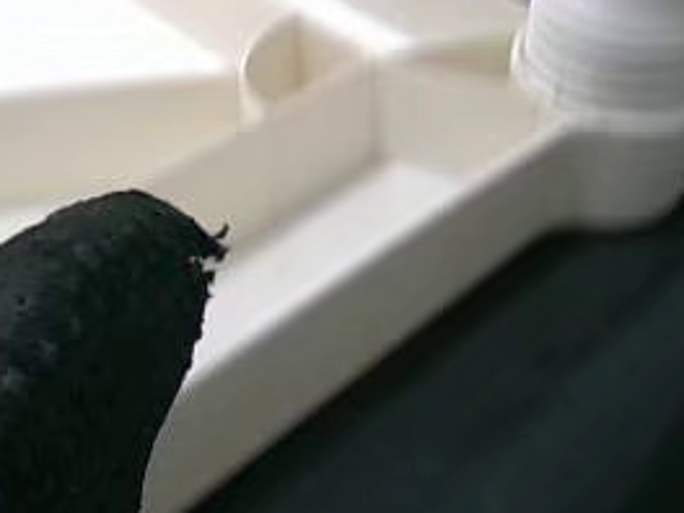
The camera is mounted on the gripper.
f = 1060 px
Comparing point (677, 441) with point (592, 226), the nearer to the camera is point (677, 441).
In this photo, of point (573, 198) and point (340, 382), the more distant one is point (573, 198).
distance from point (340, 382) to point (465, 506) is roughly 4 centimetres
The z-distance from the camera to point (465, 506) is 25 centimetres.
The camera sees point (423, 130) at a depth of 32 centimetres.
